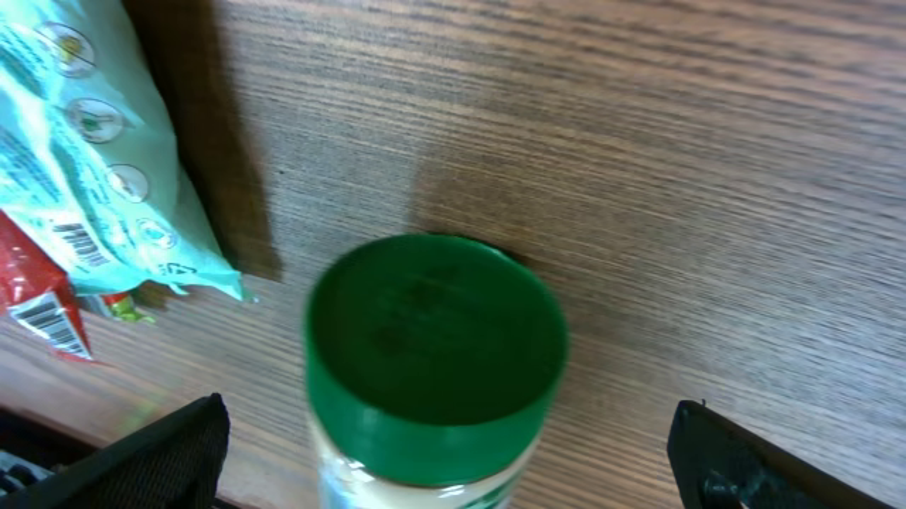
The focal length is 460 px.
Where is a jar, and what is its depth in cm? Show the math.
Location: (435, 325)
Endpoints: (306, 371), (561, 371)
Span in pixels = 561 - 306 = 255 px
True span ≈ 5.7 cm
Distance from the camera = focal length × true span / span in pixels = 460 × 5.7 / 255 = 10.3 cm
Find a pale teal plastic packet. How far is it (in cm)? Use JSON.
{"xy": [99, 197], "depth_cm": 13.9}
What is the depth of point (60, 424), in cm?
37.0
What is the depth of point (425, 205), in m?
0.140
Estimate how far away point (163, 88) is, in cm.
14.6
